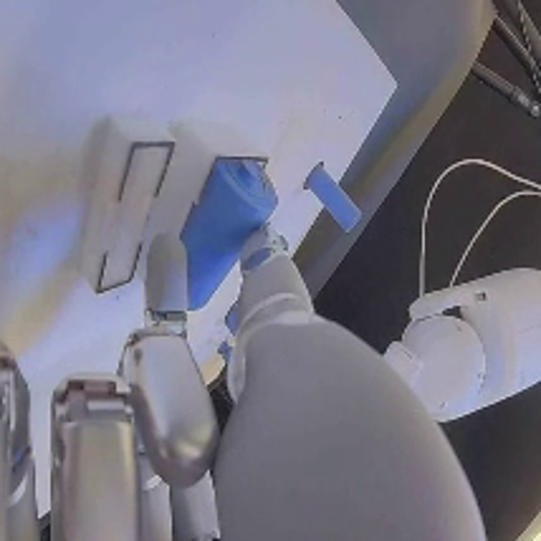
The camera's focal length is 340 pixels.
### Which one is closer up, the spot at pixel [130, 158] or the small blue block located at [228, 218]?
The spot at pixel [130, 158]

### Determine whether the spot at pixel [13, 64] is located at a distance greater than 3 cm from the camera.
Yes

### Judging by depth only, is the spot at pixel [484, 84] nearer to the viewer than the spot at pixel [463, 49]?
No

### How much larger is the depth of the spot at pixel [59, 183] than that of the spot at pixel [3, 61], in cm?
3.5 cm

